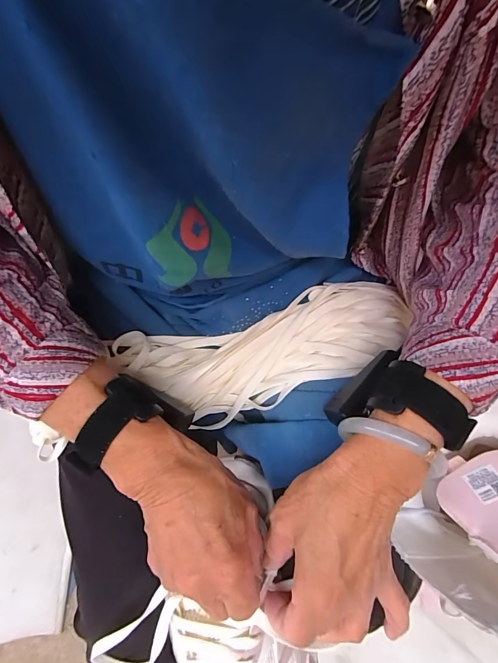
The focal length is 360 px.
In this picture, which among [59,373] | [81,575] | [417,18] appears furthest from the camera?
[81,575]

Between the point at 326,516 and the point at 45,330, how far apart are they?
0.674ft

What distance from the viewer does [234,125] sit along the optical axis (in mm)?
171

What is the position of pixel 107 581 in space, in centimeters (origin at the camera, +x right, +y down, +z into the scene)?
(-11.7, 20.8, 28.8)

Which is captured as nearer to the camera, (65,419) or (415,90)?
(415,90)

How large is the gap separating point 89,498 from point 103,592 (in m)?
0.075

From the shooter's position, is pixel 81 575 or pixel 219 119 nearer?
pixel 219 119

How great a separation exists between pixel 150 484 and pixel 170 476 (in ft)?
0.045

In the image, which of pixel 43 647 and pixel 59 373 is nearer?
pixel 59 373

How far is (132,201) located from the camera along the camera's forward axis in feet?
0.660

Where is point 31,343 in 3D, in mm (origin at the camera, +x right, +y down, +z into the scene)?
(-133, 8, 223)

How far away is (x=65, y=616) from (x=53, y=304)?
602 millimetres

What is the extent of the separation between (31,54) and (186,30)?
0.064 meters

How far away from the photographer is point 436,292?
235mm

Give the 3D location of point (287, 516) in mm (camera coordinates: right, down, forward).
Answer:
(24, 116, 218)

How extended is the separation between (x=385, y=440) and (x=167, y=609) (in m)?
0.197

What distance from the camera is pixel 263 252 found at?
28.1 centimetres

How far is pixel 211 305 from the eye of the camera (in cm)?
32.0

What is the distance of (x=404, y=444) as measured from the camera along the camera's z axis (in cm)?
19.7

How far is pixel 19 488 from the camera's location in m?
0.647

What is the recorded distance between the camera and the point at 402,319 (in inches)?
12.93

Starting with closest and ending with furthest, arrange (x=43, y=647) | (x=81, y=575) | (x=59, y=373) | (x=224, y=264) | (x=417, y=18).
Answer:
(x=417, y=18)
(x=59, y=373)
(x=224, y=264)
(x=81, y=575)
(x=43, y=647)

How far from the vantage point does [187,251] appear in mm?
230
